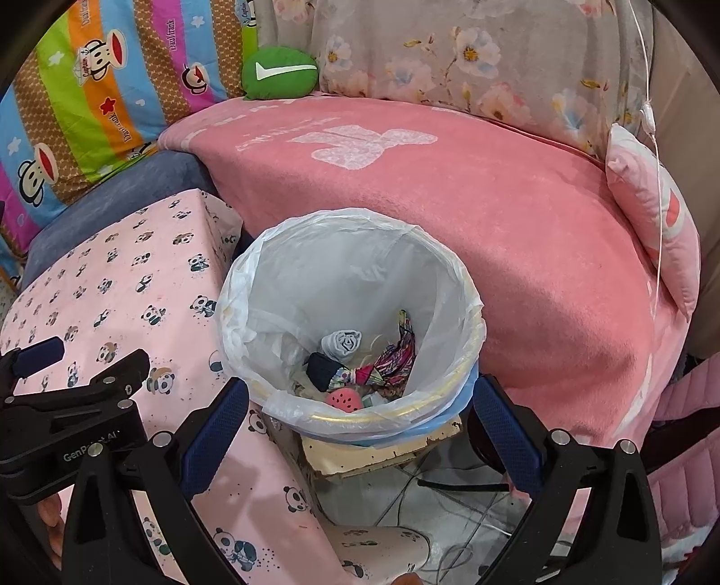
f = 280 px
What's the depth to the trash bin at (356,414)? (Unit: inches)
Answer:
around 7.2 inches
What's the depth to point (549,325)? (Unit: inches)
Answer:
around 10.1 inches
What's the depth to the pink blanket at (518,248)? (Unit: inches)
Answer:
around 10.9 inches
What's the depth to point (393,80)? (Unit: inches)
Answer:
around 31.0 inches
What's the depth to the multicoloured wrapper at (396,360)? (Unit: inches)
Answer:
around 16.1 inches
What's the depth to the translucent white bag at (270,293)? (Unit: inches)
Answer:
around 12.9 inches
